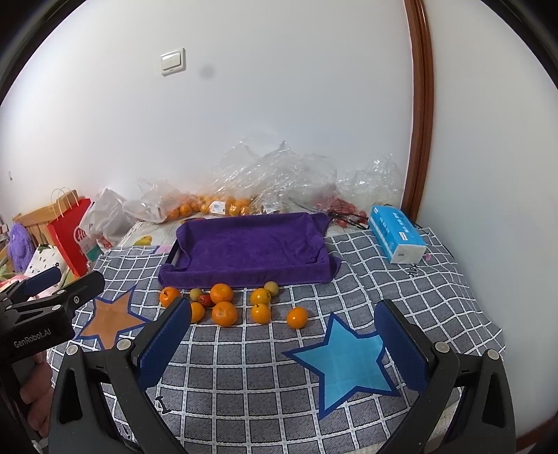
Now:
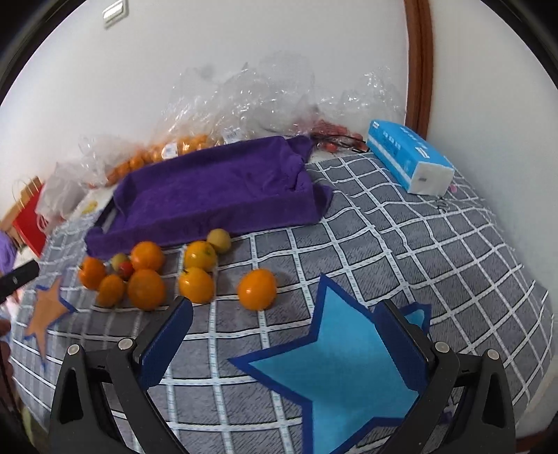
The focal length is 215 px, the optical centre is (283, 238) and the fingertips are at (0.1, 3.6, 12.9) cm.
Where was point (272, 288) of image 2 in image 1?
[305, 318]
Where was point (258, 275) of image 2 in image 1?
[299, 310]
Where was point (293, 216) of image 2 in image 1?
[315, 277]
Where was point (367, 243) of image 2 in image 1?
[357, 296]
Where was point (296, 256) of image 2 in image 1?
[317, 301]
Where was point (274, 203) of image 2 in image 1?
[304, 269]
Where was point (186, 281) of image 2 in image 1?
[256, 311]
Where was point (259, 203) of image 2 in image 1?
[295, 268]
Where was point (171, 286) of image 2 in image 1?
[240, 313]
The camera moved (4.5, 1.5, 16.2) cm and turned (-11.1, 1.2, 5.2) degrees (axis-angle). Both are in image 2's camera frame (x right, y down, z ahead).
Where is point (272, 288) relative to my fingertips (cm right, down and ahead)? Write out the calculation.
In image 1: (305, 318)
Lens distortion: too large to triangulate
Depth: about 17.0 cm
Right of the camera = (x - centre x) * depth / focal length = (272 - 283) * 17.0 / 215 = -0.9 cm
Down from the camera = (y - centre y) * depth / focal length = (288 - 238) * 17.0 / 215 = 4.0 cm
Offset = (right, down, depth) - fingertips = (-0.9, 4.0, 17.0) - (0.1, 3.6, 12.9) = (-1.0, 0.4, 4.1) cm
Would the fingertips close on that exact spot? no
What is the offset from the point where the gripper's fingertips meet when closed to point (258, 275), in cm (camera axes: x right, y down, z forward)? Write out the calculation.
In image 1: (299, 310)
Lens distortion: small
With the camera's turn undone = (299, 310) rotated by (11.1, -1.2, -5.2) degrees = (298, 265)
Shift in x = 298 - 258 = 40 px
Pixels from centre = 298 - 283 = 15 px
Depth = (focal length * move right - pixels from centre * move ahead) / shift = (215 * 4.5 - 15 * 16.2) / 40 = (967.5 - 243) / 40 = 724.5 / 40 = 18.1 cm
Right of the camera = (x - centre x) * depth / focal length = (258 - 283) * 18.1 / 215 = -2.1 cm
Down from the camera = (y - centre y) * depth / focal length = (275 - 238) * 18.1 / 215 = 3.1 cm
Offset = (right, down, depth) - fingertips = (-2.1, 3.1, 18.1) - (0.1, 3.6, 12.9) = (-2.2, -0.5, 5.2) cm
Would the fingertips close on that exact spot? no
